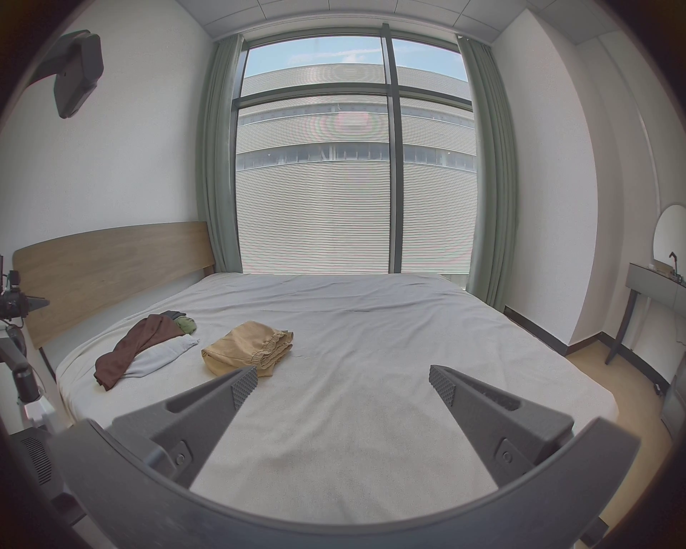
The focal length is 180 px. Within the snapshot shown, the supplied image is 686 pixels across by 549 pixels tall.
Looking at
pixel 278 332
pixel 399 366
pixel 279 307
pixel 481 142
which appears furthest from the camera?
pixel 481 142

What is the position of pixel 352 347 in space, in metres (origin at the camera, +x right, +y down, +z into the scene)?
(0.032, 0.237, 0.581)

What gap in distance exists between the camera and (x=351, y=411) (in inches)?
13.80

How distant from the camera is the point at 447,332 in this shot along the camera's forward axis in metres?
0.627

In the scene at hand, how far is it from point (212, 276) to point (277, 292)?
2.466 ft

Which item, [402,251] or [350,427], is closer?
[350,427]

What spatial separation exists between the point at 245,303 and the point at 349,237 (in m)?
0.983

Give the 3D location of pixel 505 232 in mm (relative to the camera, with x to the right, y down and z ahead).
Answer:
(1367, -354, 1227)

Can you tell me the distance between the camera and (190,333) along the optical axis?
1.961 ft

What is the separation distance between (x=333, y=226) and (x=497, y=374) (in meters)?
1.426

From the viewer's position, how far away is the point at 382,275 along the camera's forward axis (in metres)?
1.423

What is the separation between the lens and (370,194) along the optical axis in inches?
57.75

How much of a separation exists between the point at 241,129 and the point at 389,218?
1.608 meters

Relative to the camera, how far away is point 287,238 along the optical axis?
154.9cm

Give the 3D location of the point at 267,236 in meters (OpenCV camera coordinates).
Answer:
(-0.654, -0.338, 1.544)

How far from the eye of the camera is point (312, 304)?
2.978 ft

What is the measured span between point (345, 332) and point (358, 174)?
1287 mm

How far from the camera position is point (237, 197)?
4.797 ft

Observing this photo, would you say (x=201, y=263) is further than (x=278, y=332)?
Yes

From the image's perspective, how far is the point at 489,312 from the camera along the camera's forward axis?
756 mm

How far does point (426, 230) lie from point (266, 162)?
1482mm

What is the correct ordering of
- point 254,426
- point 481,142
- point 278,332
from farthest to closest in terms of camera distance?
point 481,142
point 278,332
point 254,426

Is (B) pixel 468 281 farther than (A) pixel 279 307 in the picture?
Yes
